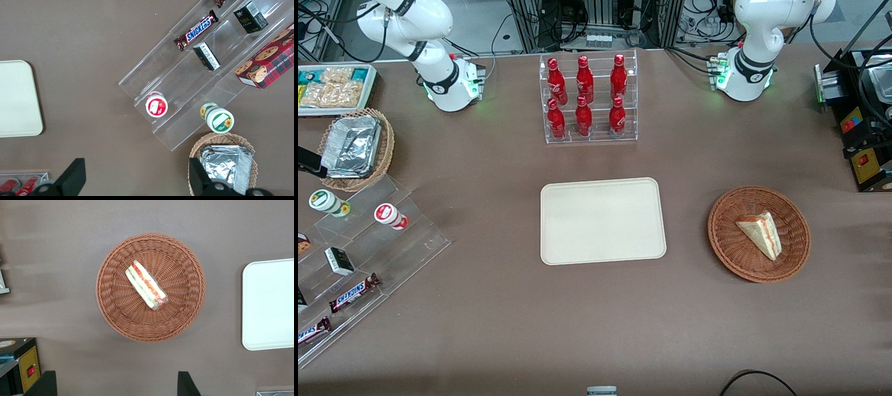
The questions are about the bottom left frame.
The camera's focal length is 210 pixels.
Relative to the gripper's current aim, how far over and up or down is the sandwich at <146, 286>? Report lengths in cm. right by 4.4, up by 4.8
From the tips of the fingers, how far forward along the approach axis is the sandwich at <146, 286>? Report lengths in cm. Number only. 35.9
